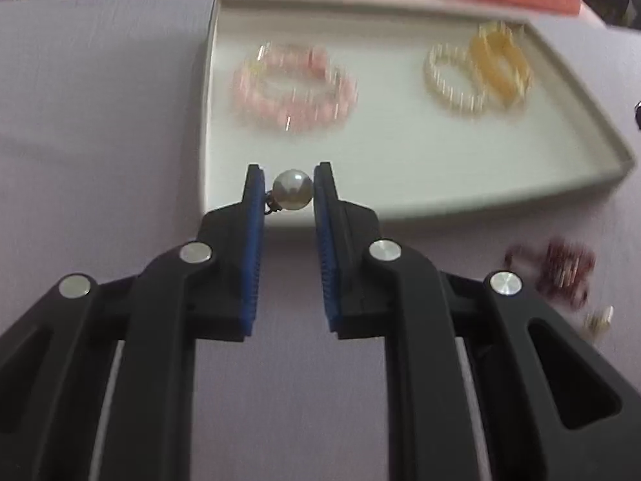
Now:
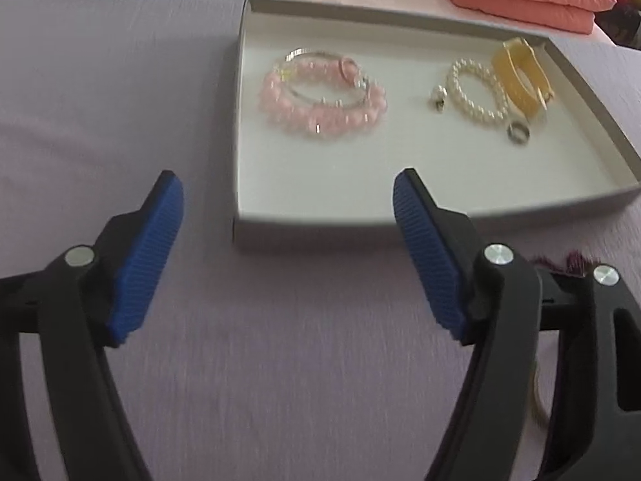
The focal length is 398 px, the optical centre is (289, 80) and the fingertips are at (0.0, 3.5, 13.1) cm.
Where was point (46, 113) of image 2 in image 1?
[23, 120]
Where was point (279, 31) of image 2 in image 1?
[249, 27]
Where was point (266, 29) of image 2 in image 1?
[236, 25]
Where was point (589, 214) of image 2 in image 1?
[570, 199]
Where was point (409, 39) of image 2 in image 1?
[381, 27]
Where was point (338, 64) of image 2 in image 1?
[308, 57]
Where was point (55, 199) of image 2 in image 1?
[36, 202]
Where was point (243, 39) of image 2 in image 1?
[212, 37]
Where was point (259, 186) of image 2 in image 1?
[228, 184]
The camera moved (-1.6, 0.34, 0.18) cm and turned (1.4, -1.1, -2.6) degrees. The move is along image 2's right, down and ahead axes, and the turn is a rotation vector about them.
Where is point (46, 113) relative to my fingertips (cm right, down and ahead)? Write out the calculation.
Match in image 1: (23, 120)
Lens distortion: too large to triangulate
Depth ≈ 24.0 cm
Right of the camera ≈ -17.1 cm
Down from the camera ≈ 2.4 cm
From the fingertips = (right, down, depth) − fingertips = (-17.1, 2.4, 24.0) − (0.0, 3.5, 13.1) = (-17.1, -1.1, 10.9) cm
Is that point where the fingertips would close? no
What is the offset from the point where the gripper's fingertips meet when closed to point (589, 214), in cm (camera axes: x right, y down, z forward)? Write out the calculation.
Match in image 1: (570, 199)
Lens distortion: too large to triangulate
Depth ≈ 21.7 cm
Right of the camera ≈ 21.9 cm
Down from the camera ≈ 9.8 cm
From the fingertips = (right, down, depth) − fingertips = (21.9, 9.8, 21.7) − (0.0, 3.5, 13.1) = (21.9, 6.3, 8.6) cm
Is that point where the fingertips would close? no
